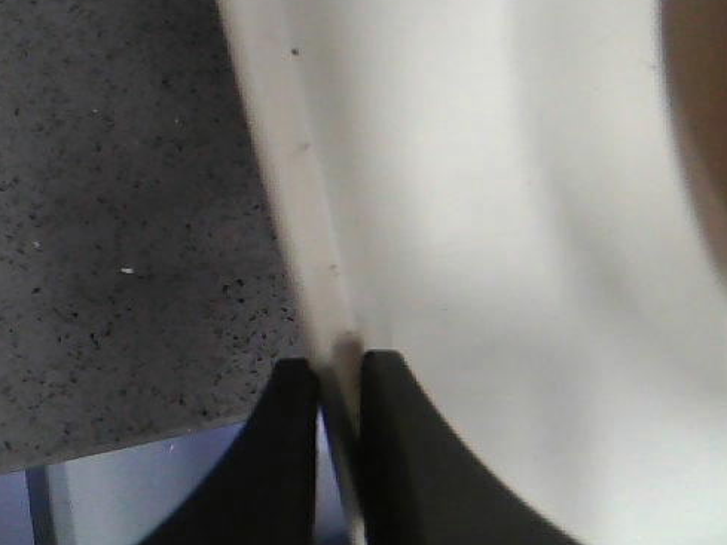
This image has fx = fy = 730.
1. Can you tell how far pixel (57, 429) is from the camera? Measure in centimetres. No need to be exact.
Approximately 24 cm.
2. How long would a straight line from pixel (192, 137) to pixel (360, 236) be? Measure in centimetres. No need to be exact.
Approximately 15 cm.
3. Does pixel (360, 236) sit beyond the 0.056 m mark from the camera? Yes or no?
Yes.
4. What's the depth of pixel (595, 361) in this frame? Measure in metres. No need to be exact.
Approximately 0.14 m.
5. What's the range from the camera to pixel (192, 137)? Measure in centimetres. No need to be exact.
Approximately 26 cm.
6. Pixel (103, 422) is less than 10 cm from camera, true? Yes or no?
No.
